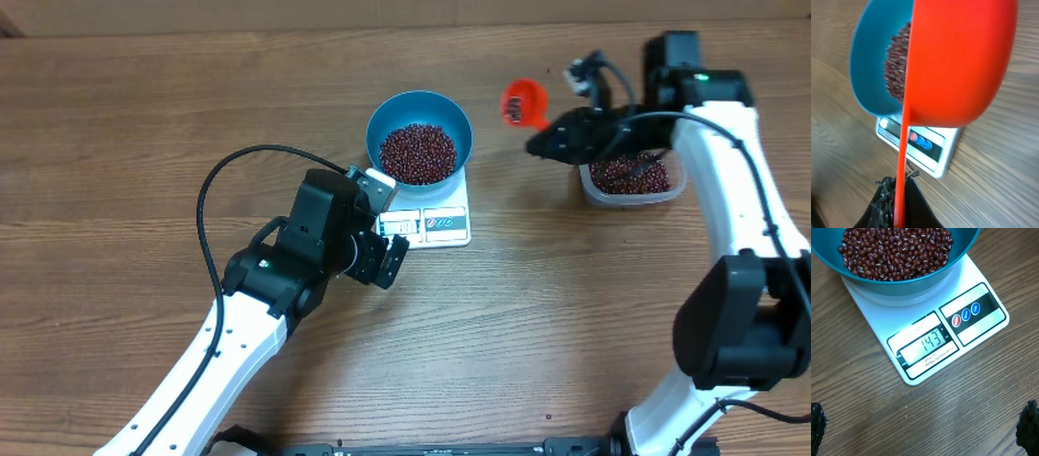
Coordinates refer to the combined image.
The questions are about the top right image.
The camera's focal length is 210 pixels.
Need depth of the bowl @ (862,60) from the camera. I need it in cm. Approx. 29.5 centimeters.
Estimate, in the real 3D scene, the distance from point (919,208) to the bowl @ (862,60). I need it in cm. Approx. 27.0 centimeters.
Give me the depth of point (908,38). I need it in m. Approx. 0.287 meters.
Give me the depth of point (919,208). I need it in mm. Approx. 65 millimeters.
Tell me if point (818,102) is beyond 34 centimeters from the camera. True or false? True.
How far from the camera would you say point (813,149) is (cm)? Approx. 55.5 centimeters.
